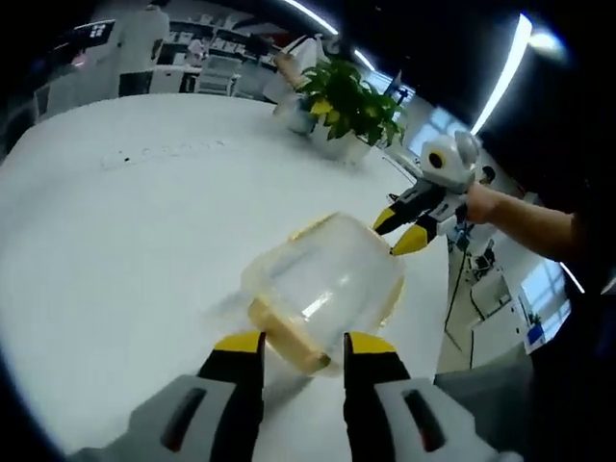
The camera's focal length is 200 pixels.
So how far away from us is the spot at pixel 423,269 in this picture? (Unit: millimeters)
427 millimeters
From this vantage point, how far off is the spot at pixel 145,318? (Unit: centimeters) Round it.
13 centimeters
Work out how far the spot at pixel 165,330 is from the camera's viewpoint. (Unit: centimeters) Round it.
13 centimeters
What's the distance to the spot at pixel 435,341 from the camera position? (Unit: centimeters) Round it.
27 centimeters
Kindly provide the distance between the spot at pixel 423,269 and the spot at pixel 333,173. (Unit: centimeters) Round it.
35 centimeters
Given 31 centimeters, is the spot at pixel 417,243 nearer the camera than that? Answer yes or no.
yes
